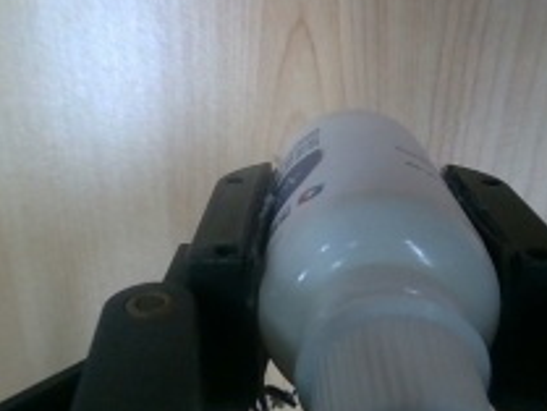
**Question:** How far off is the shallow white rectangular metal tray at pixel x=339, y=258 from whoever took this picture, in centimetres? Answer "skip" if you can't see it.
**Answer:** skip

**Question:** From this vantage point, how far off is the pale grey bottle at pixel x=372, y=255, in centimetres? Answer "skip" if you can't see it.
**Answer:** Approx. 7.1cm.

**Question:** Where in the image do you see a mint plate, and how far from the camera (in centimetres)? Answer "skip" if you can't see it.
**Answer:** skip

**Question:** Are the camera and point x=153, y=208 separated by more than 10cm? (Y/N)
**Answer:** Y.

